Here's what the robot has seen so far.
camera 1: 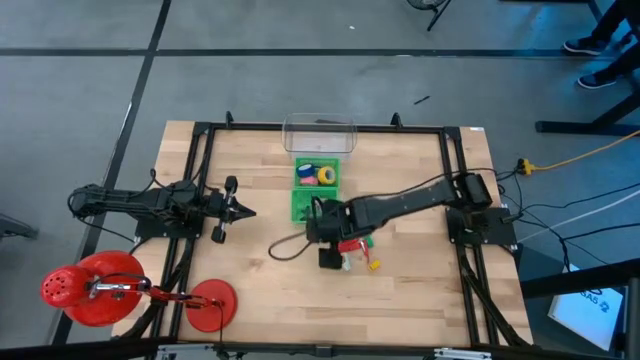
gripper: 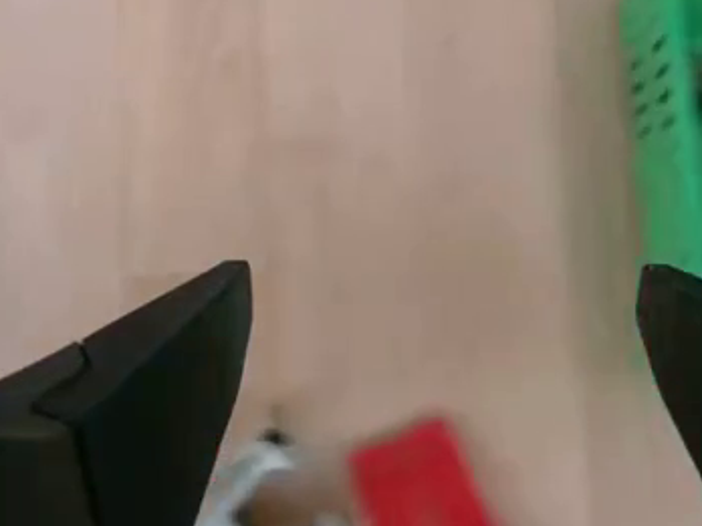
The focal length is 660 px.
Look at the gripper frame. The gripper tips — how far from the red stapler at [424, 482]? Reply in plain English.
Straight-line range from the fingertips to the red stapler at [424, 482]: 117 mm.
